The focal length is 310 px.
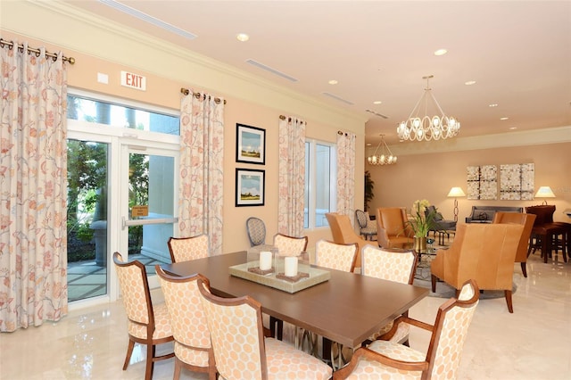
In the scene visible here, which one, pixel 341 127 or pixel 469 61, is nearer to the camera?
pixel 469 61

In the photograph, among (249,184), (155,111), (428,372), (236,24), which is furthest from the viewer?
(249,184)

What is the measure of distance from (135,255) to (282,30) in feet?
10.9

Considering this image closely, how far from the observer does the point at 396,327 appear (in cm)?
208

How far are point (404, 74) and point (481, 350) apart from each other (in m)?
3.83

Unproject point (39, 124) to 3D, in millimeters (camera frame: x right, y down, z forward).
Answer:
(-2419, -645, 3078)

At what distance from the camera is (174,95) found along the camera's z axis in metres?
4.21

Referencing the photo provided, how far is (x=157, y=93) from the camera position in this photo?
404 centimetres

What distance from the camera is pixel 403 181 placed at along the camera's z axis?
11.3 metres

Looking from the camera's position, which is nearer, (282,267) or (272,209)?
(282,267)

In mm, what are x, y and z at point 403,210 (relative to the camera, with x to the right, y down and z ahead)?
(2621, 445, 6934)

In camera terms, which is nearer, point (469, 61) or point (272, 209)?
point (469, 61)

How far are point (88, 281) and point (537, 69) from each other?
6.73 m

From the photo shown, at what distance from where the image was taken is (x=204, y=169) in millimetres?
4457

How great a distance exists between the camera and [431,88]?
5.49 meters

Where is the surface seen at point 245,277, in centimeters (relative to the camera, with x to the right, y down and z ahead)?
(-29, 65, 231)

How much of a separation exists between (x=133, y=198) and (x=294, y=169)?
116 inches

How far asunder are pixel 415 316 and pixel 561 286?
293cm

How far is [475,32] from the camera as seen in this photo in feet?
11.6

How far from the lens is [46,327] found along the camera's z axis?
3064 mm

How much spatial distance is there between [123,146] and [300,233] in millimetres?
3471

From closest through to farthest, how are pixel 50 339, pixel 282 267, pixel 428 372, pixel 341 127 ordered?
pixel 428 372, pixel 282 267, pixel 50 339, pixel 341 127

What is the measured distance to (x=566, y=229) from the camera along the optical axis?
21.2 ft
